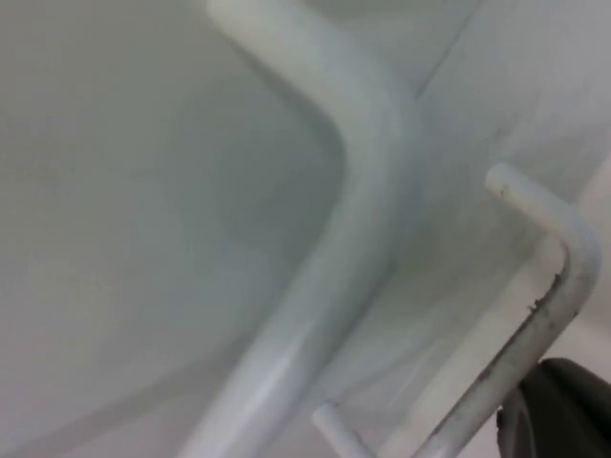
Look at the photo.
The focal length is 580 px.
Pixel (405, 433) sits 0.187 m from the camera.
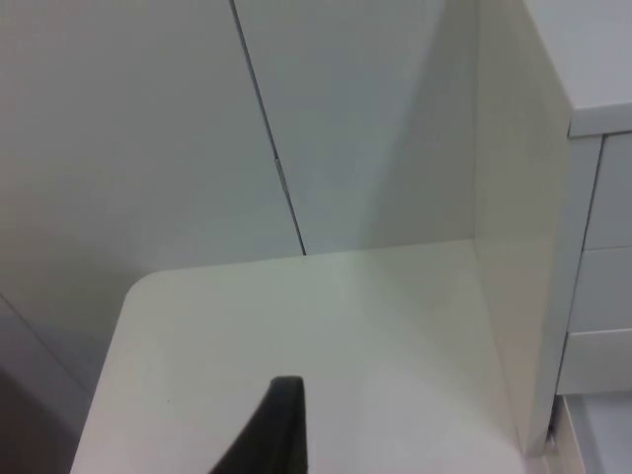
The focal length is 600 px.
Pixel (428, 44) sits 0.528 m from the camera.
